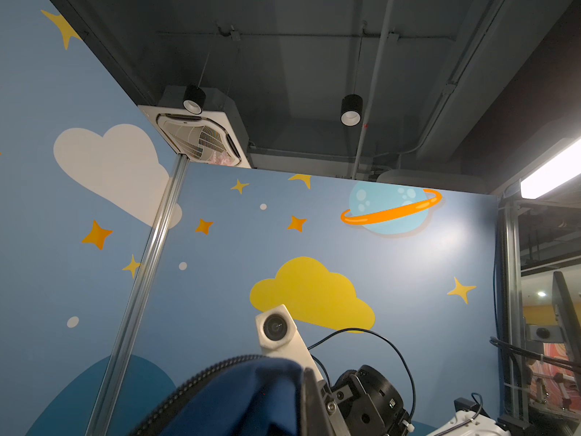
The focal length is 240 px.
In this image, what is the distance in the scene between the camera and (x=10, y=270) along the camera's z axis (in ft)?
1.441

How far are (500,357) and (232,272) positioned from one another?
2.438 feet

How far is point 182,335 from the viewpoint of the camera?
0.686 metres

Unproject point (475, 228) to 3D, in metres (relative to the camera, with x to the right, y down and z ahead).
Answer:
(0.533, 0.030, 0.695)

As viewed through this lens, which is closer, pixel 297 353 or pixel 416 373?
pixel 297 353

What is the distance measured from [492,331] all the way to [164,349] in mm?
895

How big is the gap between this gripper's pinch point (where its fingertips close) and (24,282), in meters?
0.629

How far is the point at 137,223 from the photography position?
72.1 centimetres

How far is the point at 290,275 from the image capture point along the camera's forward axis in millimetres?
710

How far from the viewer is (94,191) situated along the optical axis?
23.12 inches

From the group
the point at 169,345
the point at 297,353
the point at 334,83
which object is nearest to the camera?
the point at 297,353

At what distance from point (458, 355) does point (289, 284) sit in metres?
0.472

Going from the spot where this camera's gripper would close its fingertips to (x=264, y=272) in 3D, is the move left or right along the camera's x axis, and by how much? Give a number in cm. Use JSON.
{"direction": "left", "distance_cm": 8.0}

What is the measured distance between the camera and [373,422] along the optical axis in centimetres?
16.9

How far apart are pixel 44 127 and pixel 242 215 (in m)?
0.462

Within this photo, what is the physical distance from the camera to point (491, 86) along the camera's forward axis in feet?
6.362

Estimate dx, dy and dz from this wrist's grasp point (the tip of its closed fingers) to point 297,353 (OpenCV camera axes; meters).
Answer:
(0.005, 0.052, 0.117)

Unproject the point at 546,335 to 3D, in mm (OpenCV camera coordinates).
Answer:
(590, 250, 530)

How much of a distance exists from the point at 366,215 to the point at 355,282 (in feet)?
0.634

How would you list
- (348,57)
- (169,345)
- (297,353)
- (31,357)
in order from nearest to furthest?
(297,353)
(31,357)
(169,345)
(348,57)

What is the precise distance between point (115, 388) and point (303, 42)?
2790 millimetres

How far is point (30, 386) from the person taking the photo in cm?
47.3

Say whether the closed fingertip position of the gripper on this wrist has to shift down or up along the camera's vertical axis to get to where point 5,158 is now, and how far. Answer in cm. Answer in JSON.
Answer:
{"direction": "up", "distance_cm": 15.3}

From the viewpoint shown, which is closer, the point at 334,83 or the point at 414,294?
the point at 414,294

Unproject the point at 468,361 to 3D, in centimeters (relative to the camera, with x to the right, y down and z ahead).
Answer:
(45.3, 34.0, 58.5)

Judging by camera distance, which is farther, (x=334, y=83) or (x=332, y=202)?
(x=334, y=83)

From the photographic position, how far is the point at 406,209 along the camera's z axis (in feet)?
2.417
